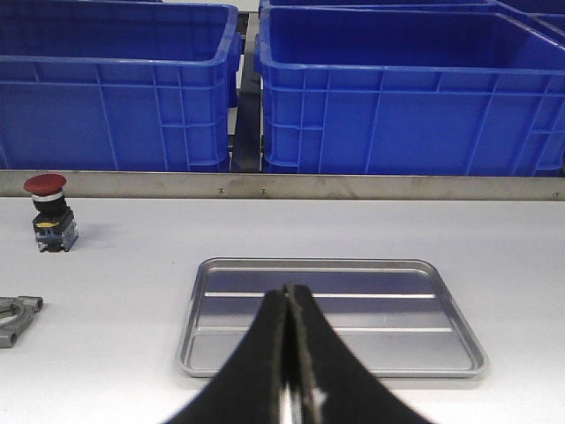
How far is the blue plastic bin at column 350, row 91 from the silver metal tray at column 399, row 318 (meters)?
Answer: 0.271 metres
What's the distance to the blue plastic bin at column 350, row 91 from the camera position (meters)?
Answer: 0.518 metres
